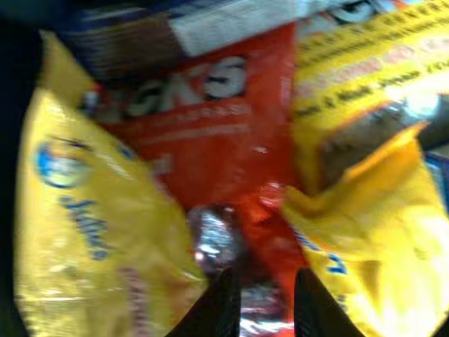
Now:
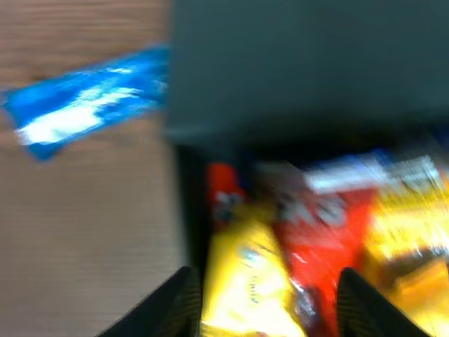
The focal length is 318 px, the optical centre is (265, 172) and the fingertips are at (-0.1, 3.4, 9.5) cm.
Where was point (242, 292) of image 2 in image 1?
[71, 235]
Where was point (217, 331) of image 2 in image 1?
[49, 307]
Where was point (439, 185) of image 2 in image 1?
[384, 4]
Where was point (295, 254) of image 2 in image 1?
[178, 158]
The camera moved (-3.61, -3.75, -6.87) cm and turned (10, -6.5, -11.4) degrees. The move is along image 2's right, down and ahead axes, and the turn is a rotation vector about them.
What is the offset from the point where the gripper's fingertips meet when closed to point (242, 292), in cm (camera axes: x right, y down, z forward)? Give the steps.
Same point in image 1: (71, 235)
Lens distortion: small
Corrected for the turn = (71, 235) rotated by (-10, 6.5, 11.4) degrees = (97, 253)
Shift in x = 97 − 242 = -145 px
Pixels from centre = 97 − 265 = -168 px
Depth = (focal length × move right − pixels from centre × move ahead) ÷ shift = (318 × (-3.61) − (-168) × (-6.87)) ÷ (-145) = (-1147.98 − 1154.16) ÷ (-145) = -2302.14 ÷ (-145) = 15.9 cm
Right of the camera = (x − centre x) × depth ÷ focal length = (242 − 265) × 15.9 ÷ 318 = -1.1 cm
Down from the camera = (y − centre y) × depth ÷ focal length = (292 − 172) × 15.9 ÷ 318 = 6.0 cm
From the fingertips = (right, down, depth) − fingertips = (-1.1, 6.0, 15.9) − (-0.1, 3.4, 9.5) = (-1.0, 2.6, 6.4) cm
Between the fingers? no
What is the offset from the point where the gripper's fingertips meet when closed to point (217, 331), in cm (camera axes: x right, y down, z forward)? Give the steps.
Same point in image 1: (49, 307)
Lens distortion: small
Corrected for the turn = (49, 307) rotated by (-10, 6.5, 11.4) degrees = (56, 321)
Shift in x = 56 − 217 = -161 px
Pixels from centre = 56 − 265 = -209 px
Depth = (focal length × move right − pixels from centre × move ahead) ÷ shift = (318 × (-3.61) − (-209) × (-6.87)) ÷ (-161) = (-1147.98 − 1435.83) ÷ (-161) = -2583.81 ÷ (-161) = 16.0 cm
Right of the camera = (x − centre x) × depth ÷ focal length = (217 − 265) × 16.0 ÷ 318 = -2.4 cm
Down from the camera = (y − centre y) × depth ÷ focal length = (331 − 172) × 16.0 ÷ 318 = 8.0 cm
From the fingertips = (right, down, depth) − fingertips = (-2.4, 8.0, 16.0) − (-0.1, 3.4, 9.5) = (-2.3, 4.6, 6.5) cm
Between the fingers? no
